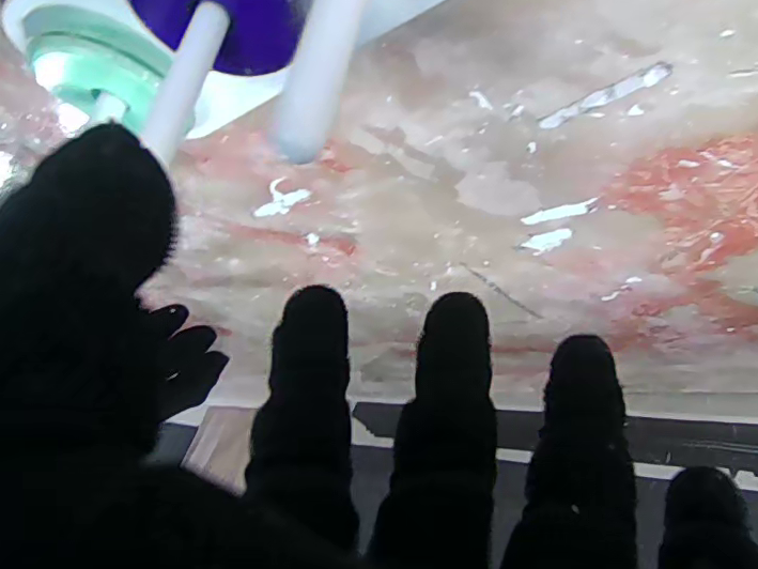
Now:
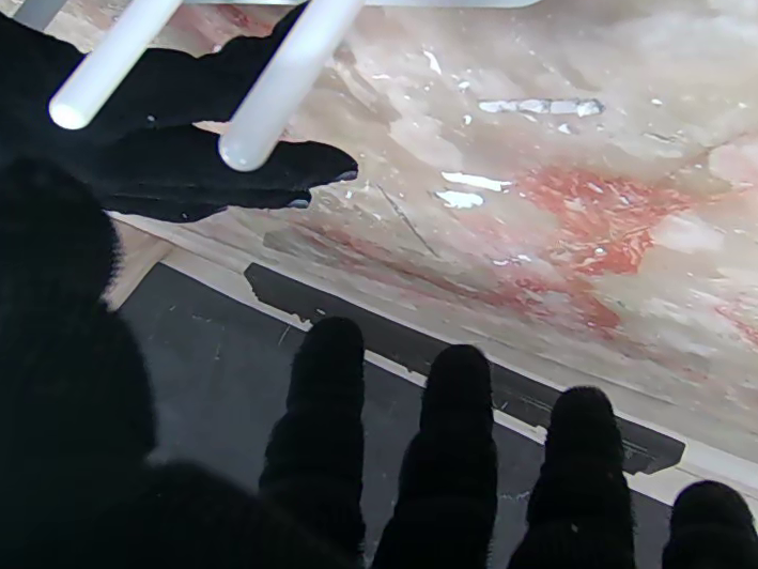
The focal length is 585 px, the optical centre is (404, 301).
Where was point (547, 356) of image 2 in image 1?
[693, 389]
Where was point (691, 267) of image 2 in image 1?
out of view
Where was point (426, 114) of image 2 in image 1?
[489, 161]
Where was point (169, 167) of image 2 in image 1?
moved
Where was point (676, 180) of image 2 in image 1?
out of view
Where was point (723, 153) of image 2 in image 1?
out of view
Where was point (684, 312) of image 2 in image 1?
out of view
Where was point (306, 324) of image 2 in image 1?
hidden
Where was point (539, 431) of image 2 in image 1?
hidden
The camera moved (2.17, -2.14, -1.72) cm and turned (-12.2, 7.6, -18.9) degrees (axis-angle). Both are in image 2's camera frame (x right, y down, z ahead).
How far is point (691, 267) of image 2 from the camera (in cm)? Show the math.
Same point in image 1: out of view, so can't triangulate
Depth by eye: about 28.6 cm
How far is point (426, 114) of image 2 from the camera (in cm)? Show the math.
Same point in image 1: (489, 161)
Lens distortion: small
With the camera's turn undone = (489, 161) rotated by (12.2, -7.6, 18.9) degrees = (479, 51)
Shift in y = 51 - 114 = -63 px
Pixels from centre = 51 - 301 = -250 px
Depth = (focal length * move down - pixels from centre * move ahead) / shift = (585 * (-2.14) - (-250) * (-1.72)) / (-63) = (-1251.9 - 430) / (-63) = -1681.9 / (-63) = 26.7 cm
